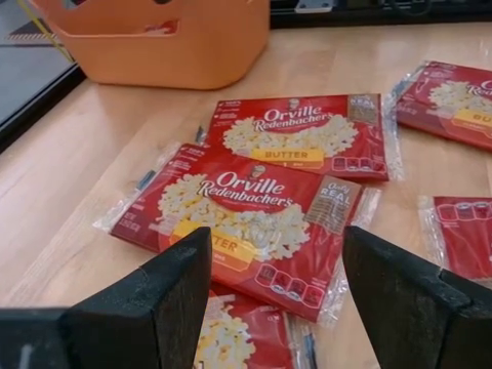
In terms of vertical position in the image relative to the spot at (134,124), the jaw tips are further down.
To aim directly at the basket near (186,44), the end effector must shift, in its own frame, up.
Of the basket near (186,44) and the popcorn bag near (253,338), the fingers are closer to the popcorn bag.
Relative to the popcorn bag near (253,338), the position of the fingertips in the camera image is higher.
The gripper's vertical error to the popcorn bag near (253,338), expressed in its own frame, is 86mm down.
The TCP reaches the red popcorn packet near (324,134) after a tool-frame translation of 54mm right, 1mm up and 187mm forward.
